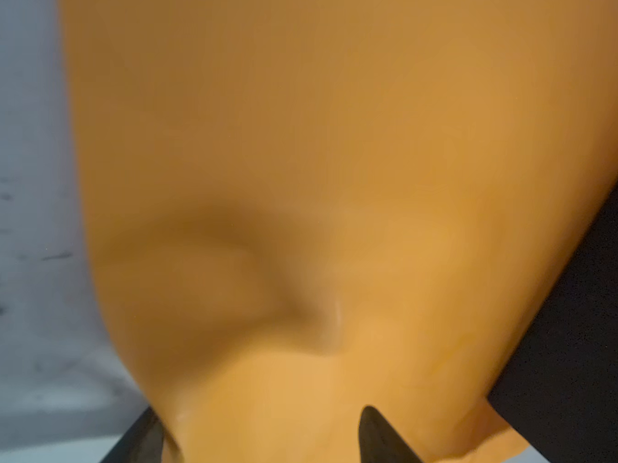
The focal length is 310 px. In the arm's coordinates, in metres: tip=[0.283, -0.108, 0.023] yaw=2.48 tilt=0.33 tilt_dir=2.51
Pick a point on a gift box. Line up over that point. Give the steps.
Gift box: at (616, 335)
Going straight down, the gripper lands at: (249, 393)
Offset right in the picture ≈ 0.153 m
Offset up in the picture ≈ 0.001 m
Picture right, in the arm's axes = (cos(yaw), sin(yaw)) = (cos(2.48), sin(2.48)) = (-0.789, 0.614)
Picture up, in the arm's axes = (-sin(yaw), cos(yaw)) = (-0.614, -0.789)
Move = offset right * picture right + offset up * picture up = 0.153 * (-0.789, 0.614) + 0.001 * (-0.614, -0.789) = (-0.121, 0.093) m
Target = tip + move = (0.283, -0.108) + (-0.121, 0.093) = (0.162, -0.015) m
Distance to move = sqrt((-0.121)^2 + 0.093^2) = 0.153 m
Lined up to begin with (within 0.02 m)? 0.153 >= 0.02, so no
